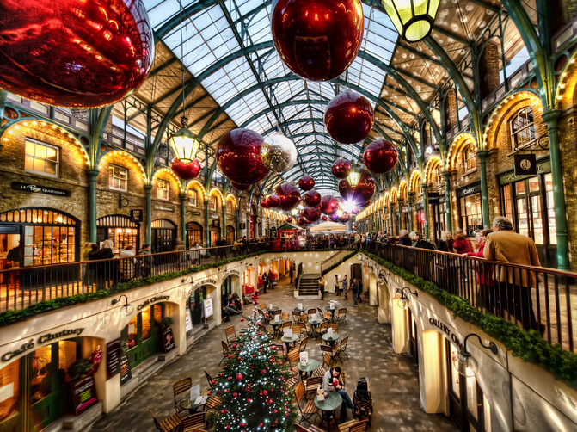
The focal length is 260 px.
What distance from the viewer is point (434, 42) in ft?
34.2

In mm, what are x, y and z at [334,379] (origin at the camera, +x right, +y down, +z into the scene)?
(1195, 4294, 6895)

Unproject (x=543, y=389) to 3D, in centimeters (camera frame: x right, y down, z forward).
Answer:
(267, 181, 275)

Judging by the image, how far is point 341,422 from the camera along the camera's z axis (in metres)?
7.01

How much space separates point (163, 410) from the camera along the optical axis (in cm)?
768

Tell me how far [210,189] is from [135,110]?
7704 mm

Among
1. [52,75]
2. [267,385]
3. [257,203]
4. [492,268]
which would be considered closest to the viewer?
[52,75]

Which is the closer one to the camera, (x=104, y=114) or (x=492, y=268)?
(x=492, y=268)

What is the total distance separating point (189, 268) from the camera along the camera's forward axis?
11711 mm

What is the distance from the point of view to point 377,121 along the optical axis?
67.9 feet

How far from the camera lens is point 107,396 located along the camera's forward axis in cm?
786

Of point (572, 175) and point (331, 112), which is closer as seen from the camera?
point (331, 112)

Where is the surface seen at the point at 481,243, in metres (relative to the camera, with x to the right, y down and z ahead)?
(3.77, 0.53, 5.14)

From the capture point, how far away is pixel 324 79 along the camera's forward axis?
2.79m

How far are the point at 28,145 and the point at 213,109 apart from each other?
34.5 ft

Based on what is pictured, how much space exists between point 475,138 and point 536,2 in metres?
4.42

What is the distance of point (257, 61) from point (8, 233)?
14.2m

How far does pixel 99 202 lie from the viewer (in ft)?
36.9

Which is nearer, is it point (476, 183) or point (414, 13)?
point (414, 13)

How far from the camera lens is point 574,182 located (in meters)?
6.67

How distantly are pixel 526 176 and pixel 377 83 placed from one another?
10.7 m

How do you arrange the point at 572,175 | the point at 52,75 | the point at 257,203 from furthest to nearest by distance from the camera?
the point at 257,203
the point at 572,175
the point at 52,75

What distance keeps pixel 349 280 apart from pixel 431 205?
10.1 m
